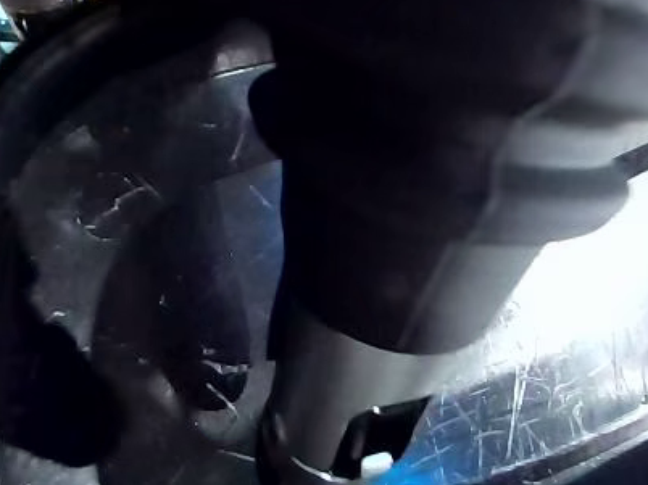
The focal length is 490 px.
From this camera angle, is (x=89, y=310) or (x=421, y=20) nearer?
(x=421, y=20)

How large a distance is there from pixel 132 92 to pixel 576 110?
84 mm

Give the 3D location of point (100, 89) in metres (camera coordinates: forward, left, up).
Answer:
(0.097, 0.048, 0.033)

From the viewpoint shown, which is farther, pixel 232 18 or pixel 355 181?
pixel 232 18

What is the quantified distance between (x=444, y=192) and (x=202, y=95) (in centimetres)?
6.6

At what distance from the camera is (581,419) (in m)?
0.162

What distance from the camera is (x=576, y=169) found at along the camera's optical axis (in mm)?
68

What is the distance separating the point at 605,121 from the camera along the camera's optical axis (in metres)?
0.063

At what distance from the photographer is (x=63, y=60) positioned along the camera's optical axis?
0.291ft

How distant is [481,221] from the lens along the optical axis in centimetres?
6.9

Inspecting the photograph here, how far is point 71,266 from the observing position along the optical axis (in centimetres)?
10.8

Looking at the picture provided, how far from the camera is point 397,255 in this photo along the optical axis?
7.4cm

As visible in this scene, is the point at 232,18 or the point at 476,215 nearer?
the point at 476,215

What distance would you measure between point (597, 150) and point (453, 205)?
0.019 m

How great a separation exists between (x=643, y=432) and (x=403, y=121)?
154mm

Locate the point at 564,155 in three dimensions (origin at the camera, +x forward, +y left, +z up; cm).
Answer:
(6.5, -3.0, 1.1)

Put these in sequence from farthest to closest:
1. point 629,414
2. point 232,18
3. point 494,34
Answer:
1. point 629,414
2. point 232,18
3. point 494,34

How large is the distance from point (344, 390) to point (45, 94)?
81 millimetres

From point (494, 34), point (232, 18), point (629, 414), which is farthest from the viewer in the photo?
point (629, 414)

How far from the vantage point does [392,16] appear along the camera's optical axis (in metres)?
0.054

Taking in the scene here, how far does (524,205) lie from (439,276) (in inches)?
0.61

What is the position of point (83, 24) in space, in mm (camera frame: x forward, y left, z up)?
(87, 47, 42)

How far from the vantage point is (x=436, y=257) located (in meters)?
0.073
